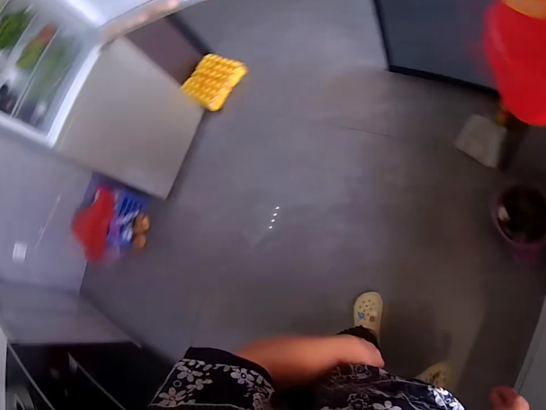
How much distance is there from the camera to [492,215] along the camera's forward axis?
1.01 metres

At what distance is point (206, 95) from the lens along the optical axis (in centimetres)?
176.3

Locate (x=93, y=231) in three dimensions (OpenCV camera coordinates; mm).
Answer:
(-1054, 121, 1815)

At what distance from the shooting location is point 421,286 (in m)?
1.61

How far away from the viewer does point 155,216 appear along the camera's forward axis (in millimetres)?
1860

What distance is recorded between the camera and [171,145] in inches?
71.98

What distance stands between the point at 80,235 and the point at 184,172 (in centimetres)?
75.1

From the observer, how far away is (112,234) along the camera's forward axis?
170.6cm

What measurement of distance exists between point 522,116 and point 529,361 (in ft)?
2.95

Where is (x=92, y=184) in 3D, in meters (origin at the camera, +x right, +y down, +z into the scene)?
(-1.083, -0.149, 1.867)

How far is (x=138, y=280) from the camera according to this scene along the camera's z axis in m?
1.74

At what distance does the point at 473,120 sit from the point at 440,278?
771mm

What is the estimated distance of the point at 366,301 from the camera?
1152 mm

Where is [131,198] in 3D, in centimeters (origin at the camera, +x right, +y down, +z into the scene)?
(-78.9, -5.2, 181.6)

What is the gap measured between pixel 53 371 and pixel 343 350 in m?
1.04

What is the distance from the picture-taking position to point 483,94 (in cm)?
125.4
